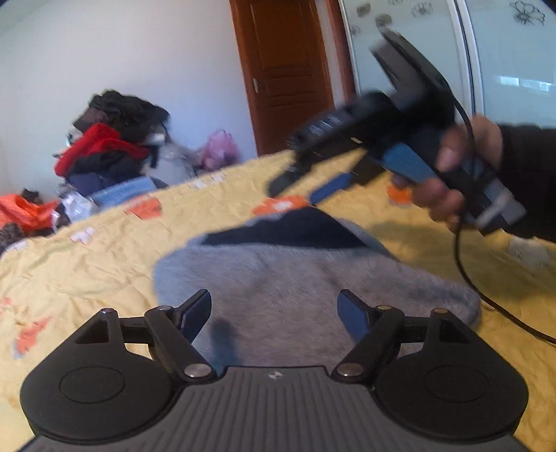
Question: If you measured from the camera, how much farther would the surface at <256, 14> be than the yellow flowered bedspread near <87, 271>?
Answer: 1506 mm

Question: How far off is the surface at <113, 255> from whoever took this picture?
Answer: 365 mm

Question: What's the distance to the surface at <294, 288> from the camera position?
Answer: 189 mm

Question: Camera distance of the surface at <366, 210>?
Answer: 357 mm

